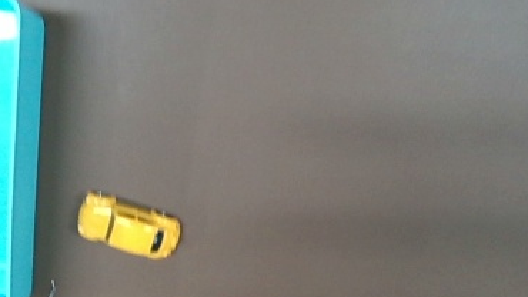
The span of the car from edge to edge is 52 millimeters.
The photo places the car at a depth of 553 millimeters.
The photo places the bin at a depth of 507 millimeters.
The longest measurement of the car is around 108 millimeters.
